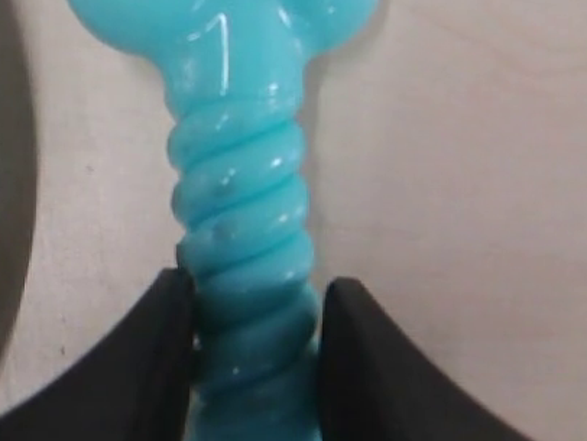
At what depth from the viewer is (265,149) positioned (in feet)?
0.37

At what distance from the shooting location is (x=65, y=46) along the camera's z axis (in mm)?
138

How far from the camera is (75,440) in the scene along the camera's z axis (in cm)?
6.8

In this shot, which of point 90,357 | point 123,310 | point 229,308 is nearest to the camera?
point 90,357

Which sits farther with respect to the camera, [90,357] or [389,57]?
[389,57]

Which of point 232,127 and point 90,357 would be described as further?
point 232,127

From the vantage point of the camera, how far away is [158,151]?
14.0cm

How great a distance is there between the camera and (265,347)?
0.11 metres

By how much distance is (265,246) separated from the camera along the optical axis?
4.45 inches

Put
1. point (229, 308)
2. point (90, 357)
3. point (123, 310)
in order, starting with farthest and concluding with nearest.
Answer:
1. point (123, 310)
2. point (229, 308)
3. point (90, 357)

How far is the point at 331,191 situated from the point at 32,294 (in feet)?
0.20

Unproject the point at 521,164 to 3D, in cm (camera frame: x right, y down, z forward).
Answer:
(4.5, -1.1, 14.6)

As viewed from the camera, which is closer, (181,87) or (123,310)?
(181,87)

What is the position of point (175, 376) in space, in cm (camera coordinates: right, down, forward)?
(-1.6, 2.1, 9.8)

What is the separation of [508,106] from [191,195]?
0.07m

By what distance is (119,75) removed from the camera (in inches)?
5.47

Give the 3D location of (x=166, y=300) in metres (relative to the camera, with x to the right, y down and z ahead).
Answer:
(-0.018, 0.011, 0.103)

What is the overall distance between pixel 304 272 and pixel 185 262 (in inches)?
0.75

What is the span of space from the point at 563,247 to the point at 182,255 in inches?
3.06

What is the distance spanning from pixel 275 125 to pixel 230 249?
0.071 ft

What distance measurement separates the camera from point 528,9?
0.14m

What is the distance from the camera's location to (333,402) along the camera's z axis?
0.11 m

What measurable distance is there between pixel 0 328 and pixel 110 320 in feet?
0.07
